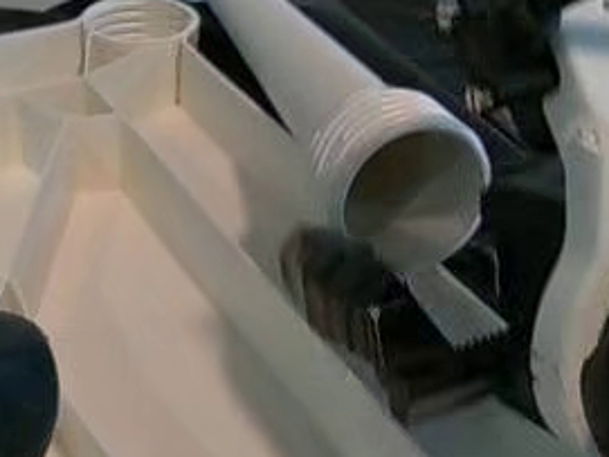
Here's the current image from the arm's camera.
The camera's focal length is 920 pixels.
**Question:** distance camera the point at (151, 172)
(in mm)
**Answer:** Around 331 mm.

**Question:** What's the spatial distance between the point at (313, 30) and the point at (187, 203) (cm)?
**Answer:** Around 10.9 cm.

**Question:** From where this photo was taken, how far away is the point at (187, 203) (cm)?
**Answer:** Around 31.2 cm.

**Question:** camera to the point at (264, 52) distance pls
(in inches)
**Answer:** Around 15.1 in.

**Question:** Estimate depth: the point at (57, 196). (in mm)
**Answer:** Around 322 mm.

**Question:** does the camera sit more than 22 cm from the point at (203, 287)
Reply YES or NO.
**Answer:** YES.

